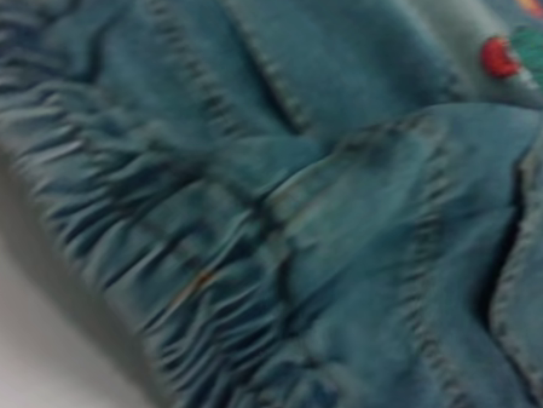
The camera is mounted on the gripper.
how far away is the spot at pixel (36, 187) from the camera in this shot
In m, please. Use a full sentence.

As far as I can tell, the spot at pixel (36, 187) is 0.212 m from the camera.

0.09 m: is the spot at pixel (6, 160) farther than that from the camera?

yep

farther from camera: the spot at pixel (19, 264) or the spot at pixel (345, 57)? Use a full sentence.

Between the spot at pixel (19, 264) and the spot at pixel (345, 57), the object deeper in the scene is the spot at pixel (345, 57).

